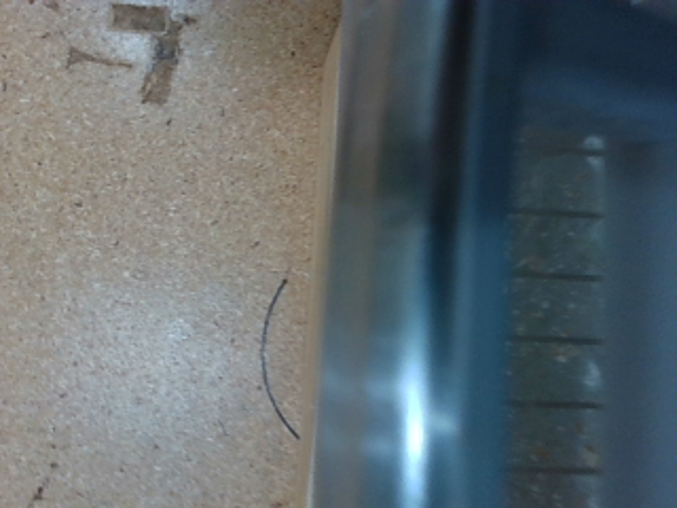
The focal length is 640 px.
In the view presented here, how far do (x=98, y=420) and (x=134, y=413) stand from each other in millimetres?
16

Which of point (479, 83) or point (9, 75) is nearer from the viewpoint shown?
point (479, 83)

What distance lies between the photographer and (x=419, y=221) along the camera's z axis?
5.6 cm

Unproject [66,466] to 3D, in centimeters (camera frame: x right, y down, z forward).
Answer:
(-12.7, 9.7, 29.4)

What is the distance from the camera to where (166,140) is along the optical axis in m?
0.300

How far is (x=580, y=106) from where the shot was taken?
6.8 cm

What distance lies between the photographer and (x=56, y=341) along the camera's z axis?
11.54 inches

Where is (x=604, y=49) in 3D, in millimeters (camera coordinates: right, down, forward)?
(26, -21, 67)

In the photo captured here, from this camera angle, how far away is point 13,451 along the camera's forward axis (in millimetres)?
291

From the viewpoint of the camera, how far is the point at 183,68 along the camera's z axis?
301 mm

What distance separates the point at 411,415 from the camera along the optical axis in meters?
0.055

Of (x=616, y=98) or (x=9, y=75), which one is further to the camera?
(x=9, y=75)

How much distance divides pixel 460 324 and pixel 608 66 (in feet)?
0.110

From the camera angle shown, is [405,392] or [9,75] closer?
[405,392]

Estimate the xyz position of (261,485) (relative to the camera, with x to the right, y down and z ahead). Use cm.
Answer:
(-4.1, 11.0, 30.6)

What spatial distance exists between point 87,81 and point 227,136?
66 mm

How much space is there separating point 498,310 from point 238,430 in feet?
0.883

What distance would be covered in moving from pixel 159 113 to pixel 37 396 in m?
0.139

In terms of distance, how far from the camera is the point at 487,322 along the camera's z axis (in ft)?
0.180

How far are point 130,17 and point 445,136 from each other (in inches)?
11.10

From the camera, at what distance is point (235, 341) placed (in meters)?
0.304
